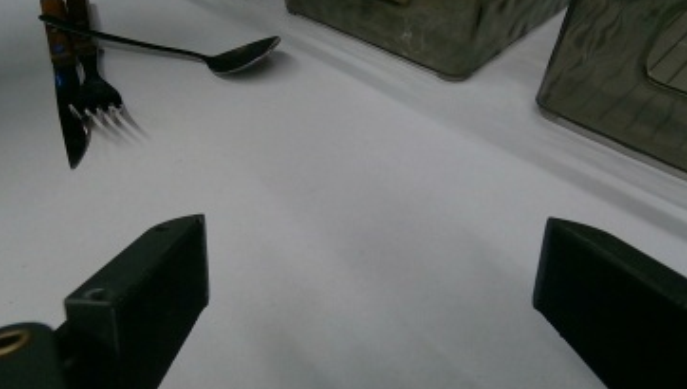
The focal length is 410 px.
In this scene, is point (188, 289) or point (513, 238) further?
point (513, 238)

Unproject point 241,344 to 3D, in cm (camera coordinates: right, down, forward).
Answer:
(-3.4, 5.0, 13.4)

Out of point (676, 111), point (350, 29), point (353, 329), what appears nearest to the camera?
point (353, 329)

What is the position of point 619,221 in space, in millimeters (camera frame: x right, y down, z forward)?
(104, 10, 157)

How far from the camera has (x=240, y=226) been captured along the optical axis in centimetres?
16.7

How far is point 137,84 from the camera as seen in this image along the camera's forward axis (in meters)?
0.245

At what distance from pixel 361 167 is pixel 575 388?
11.1 centimetres

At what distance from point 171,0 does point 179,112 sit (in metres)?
0.157

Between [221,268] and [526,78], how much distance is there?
180 mm

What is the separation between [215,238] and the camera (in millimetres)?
164

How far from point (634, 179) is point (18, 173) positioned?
0.926ft

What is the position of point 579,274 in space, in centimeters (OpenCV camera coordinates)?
(4.8, 1.6, 8.4)

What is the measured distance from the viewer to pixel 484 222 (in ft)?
0.526

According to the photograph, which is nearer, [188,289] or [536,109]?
[188,289]

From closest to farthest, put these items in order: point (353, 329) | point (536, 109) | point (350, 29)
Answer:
point (353, 329)
point (536, 109)
point (350, 29)

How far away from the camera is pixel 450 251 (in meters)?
0.153

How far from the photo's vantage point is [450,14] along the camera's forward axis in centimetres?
20.1

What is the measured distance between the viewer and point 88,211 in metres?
0.179

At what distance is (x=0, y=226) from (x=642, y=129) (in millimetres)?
276

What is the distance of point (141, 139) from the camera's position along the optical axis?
210 mm

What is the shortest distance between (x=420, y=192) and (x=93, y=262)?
0.443 ft

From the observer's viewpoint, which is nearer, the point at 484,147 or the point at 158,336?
the point at 158,336

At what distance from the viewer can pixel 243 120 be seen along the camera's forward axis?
8.43 inches
